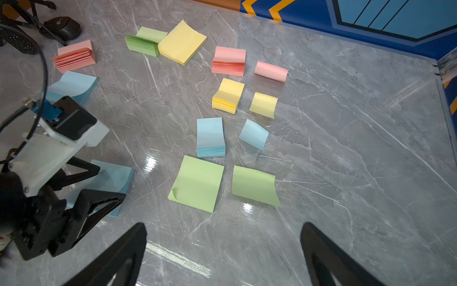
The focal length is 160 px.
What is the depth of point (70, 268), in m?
0.240
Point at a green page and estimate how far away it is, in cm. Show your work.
Location: (253, 184)
Endpoints: (232, 178), (275, 190)
Apparent size = √((275 − 232)² + (190 − 178)²) = 45 px
Real size ≈ 7.9 cm
Distance from the camera = focal length × real size ÷ apparent size = 160 × 7.9 ÷ 45 = 28.1 cm
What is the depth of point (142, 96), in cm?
35.6
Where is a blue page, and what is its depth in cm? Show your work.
Location: (254, 135)
Endpoints: (243, 128), (265, 140)
Apparent size = √((265 − 243)² + (140 − 128)²) = 25 px
Real size ≈ 5.1 cm
Distance from the camera = focal length × real size ÷ apparent size = 160 × 5.1 ÷ 25 = 32.6 cm
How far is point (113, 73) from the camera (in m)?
0.378
